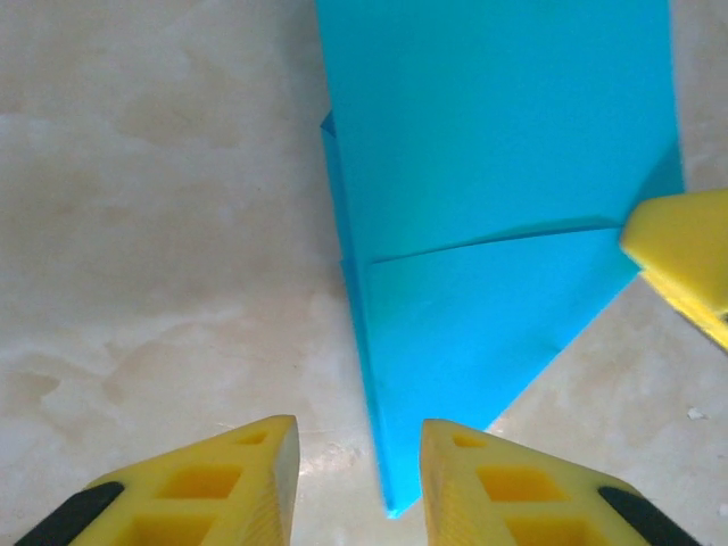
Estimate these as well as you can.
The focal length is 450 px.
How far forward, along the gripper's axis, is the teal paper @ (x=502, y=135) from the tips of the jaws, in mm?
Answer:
69 millimetres from the fingertips.
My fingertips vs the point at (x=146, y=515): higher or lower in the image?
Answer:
In the image, the fingertips appear higher than the point at (x=146, y=515).
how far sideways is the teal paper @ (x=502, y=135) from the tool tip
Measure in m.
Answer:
About 0.042 metres right.
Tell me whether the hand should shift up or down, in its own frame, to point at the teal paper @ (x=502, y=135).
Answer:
It's up.
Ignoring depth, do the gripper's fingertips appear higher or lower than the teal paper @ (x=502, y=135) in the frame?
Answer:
In the frame, the gripper's fingertips appear lower than the teal paper @ (x=502, y=135).
